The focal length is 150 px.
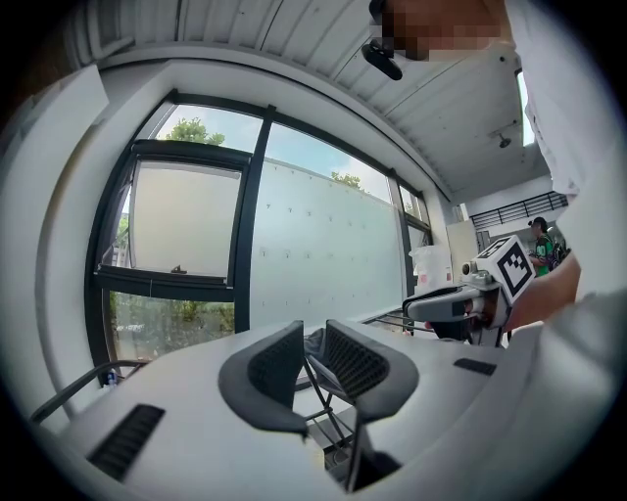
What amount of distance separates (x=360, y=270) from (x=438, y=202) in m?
2.072

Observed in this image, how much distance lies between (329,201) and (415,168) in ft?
5.271

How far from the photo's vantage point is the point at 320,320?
3.211 feet

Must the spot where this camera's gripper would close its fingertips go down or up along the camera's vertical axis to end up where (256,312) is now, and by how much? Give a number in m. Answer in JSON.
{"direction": "down", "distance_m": 0.319}

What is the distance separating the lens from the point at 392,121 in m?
1.331

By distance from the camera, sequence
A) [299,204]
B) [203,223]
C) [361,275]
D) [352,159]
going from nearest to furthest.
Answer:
[203,223], [299,204], [361,275], [352,159]

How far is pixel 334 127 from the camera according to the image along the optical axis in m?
1.245

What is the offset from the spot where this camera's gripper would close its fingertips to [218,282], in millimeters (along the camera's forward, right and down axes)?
(548, -485, 114)

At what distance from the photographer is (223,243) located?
0.816m

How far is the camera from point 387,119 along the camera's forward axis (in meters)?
1.272

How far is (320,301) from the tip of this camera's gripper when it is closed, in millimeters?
948

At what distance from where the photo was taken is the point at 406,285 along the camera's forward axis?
1.483 meters

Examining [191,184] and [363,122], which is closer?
[191,184]

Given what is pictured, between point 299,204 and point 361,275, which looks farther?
point 361,275

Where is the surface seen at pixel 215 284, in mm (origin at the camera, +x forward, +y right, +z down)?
(646, -494, 176)

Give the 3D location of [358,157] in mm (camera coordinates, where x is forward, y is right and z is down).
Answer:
(1511, 507, -1068)

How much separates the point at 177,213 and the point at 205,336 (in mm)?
751

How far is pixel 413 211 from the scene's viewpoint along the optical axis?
7.058 feet

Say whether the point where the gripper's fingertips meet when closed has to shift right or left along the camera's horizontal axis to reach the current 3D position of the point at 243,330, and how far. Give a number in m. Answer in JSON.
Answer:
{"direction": "left", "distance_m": 0.361}

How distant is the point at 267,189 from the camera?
95.7cm

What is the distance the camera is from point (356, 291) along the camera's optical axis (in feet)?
3.853

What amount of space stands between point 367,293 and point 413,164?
1850 millimetres

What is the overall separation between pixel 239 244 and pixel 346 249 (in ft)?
2.649

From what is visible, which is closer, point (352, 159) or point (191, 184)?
point (191, 184)

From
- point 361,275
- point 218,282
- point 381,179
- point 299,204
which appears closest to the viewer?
point 218,282

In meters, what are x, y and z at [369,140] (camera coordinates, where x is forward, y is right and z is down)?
(1.369, 0.618, -1.213)

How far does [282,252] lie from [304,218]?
0.303m
